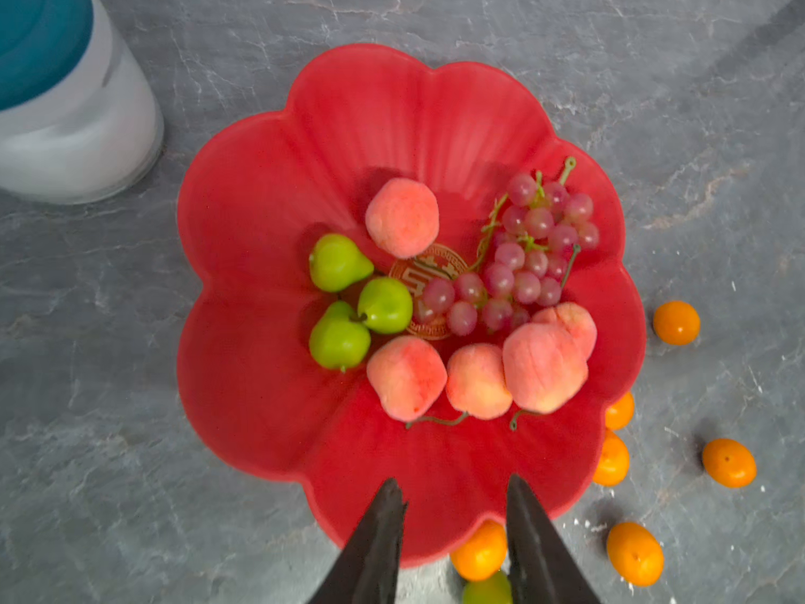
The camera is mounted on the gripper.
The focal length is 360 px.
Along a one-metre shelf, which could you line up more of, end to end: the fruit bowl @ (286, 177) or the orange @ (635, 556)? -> the orange
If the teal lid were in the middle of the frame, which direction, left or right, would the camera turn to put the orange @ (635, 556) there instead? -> right
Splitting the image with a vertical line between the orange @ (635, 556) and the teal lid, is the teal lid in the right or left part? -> left
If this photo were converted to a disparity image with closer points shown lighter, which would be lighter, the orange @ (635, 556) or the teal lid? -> the teal lid
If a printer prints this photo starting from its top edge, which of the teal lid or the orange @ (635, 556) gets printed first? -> the teal lid
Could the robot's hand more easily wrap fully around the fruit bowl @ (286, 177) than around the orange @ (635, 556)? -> no
